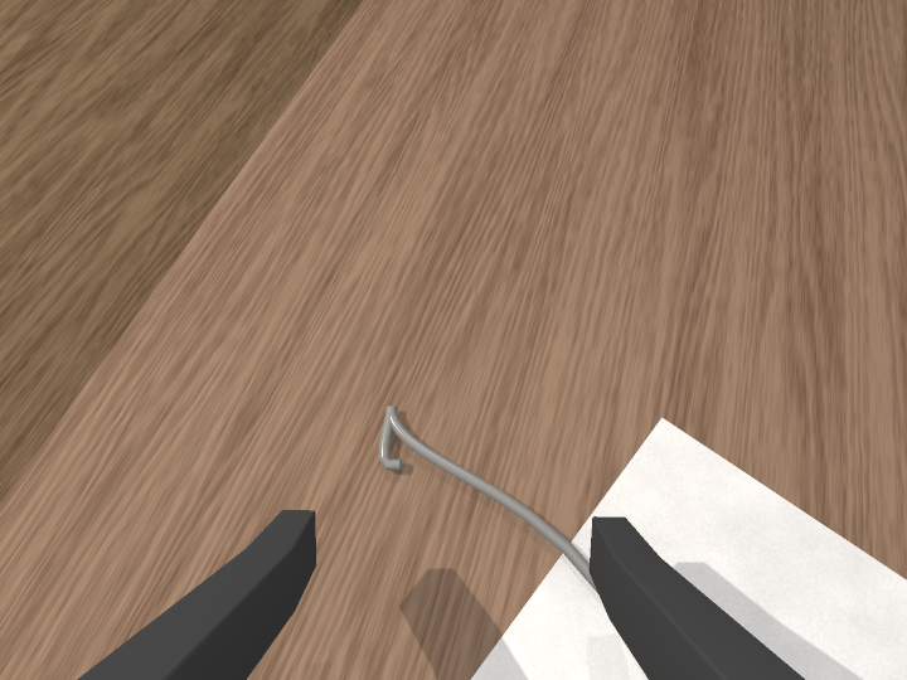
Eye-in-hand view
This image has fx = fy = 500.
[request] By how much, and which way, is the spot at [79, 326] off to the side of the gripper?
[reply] 24.2 centimetres left
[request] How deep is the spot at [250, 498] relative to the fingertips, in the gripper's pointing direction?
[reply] About 4.5 centimetres
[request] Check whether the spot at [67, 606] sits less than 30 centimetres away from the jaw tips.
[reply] Yes
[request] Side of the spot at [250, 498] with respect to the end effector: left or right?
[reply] Left
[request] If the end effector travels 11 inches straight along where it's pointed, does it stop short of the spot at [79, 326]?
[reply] No
